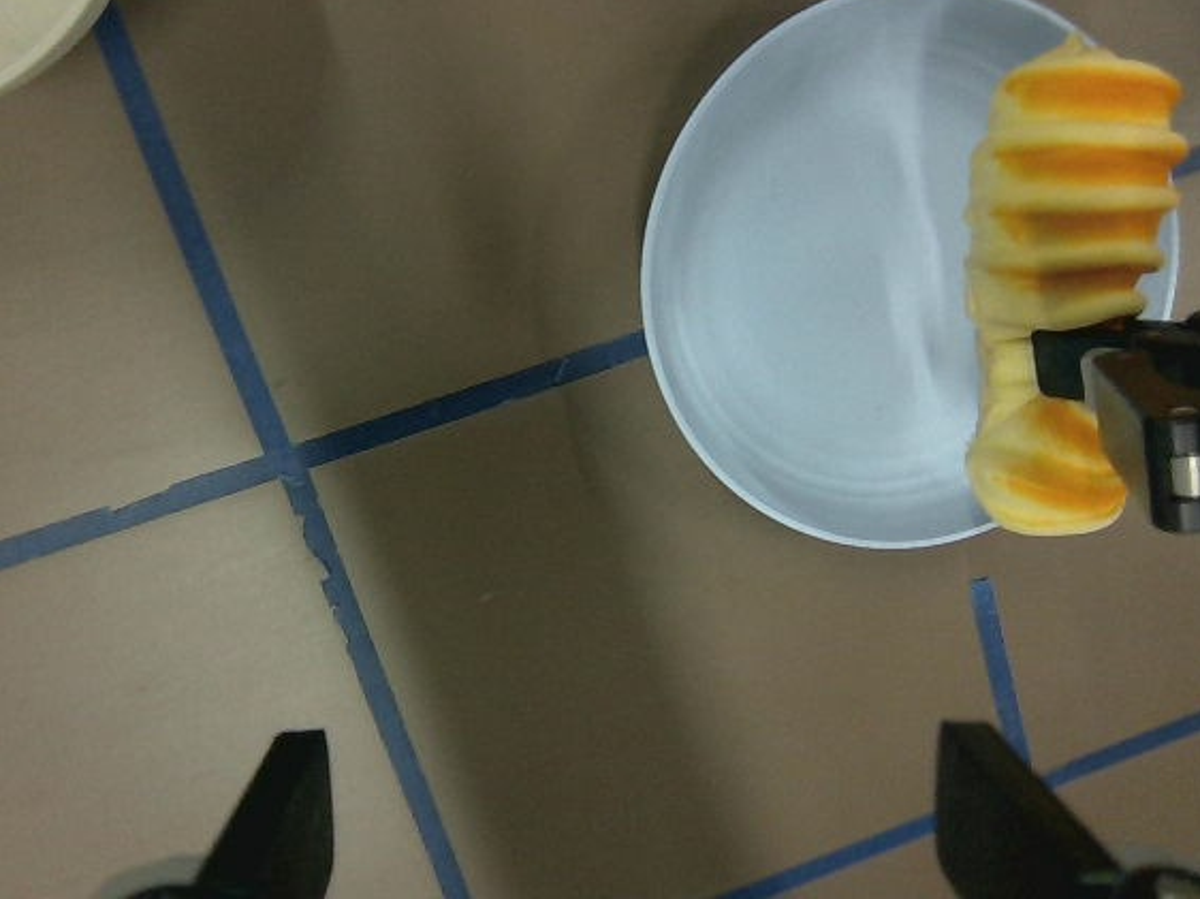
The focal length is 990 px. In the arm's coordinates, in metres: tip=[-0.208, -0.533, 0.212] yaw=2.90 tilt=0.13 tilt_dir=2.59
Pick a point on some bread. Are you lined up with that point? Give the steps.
Bread: pixel (1072, 163)
Going straight down, the gripper lands at: (515, 460)
Gap right in the picture ≈ 0.152 m
Gap up in the picture ≈ 0.099 m
Picture right, in the arm's axes = (cos(yaw), sin(yaw)) = (cos(2.90), sin(2.90)) = (-0.971, 0.239)
Picture up, in the arm's axes = (-sin(yaw), cos(yaw)) = (-0.239, -0.971)
Move = gap right · picture right + gap up · picture up = 0.152 · (-0.971, 0.239) + 0.099 · (-0.239, -0.971) = (-0.171, -0.060) m
New position = tip + move = (-0.208, -0.533) + (-0.171, -0.060) = (-0.379, -0.593) m
Length of the move = √((-0.171)² + (-0.060)²) = 0.181 m
Lined up (within 0.02 m)? 0.181 ≥ 0.02, so no
